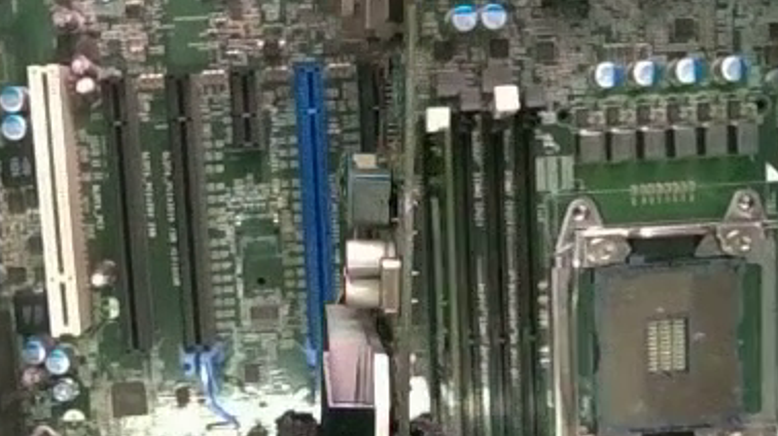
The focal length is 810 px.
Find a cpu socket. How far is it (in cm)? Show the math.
Pixel: (672, 350)
Endpoints: (555, 349), (777, 338)
Size in pixels = √((777 - 555)² + (349 - 338)²) = 222 px
Real size ≈ 7.7 cm
Distance from the camera = focal length · real size / size in pixels = 810 · 7.7 / 222 = 28.1 cm
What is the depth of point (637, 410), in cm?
27.4
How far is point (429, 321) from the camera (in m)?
0.27
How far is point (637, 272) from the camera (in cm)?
27.0
